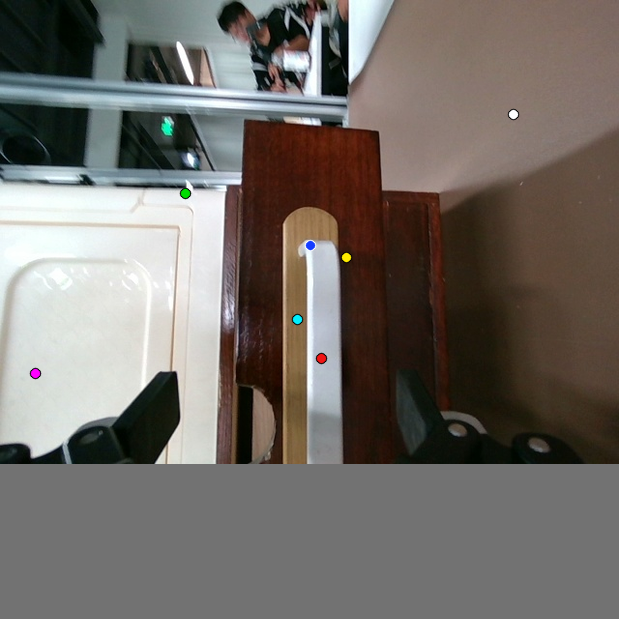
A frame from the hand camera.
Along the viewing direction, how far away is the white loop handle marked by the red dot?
15.7 centimetres

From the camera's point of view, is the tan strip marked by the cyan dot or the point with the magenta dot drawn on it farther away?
The point with the magenta dot drawn on it

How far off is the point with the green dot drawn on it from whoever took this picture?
34.6 centimetres

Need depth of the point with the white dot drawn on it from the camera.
25.0 centimetres

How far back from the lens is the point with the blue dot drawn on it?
17.4 centimetres

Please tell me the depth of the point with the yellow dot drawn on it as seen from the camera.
20.0 centimetres

